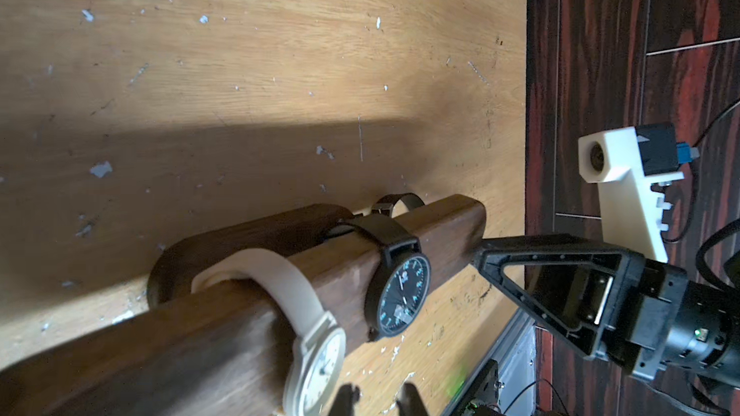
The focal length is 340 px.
Query: Which way is the cream watch at pixel column 315, row 372 from the fingertips, left or right, and how far in m? A rough figure will do.
Result: My estimate is 0.02 m left.
Query: how far is the hand from the black-dial watch at pixel column 398, row 296 at the finger tips
[m] A rough figure will do.
Result: My estimate: 0.06 m.
Query: would 0.04 m of forward travel leave the gripper short of the cream watch at pixel column 315, row 372
Answer yes or no.
Result: no
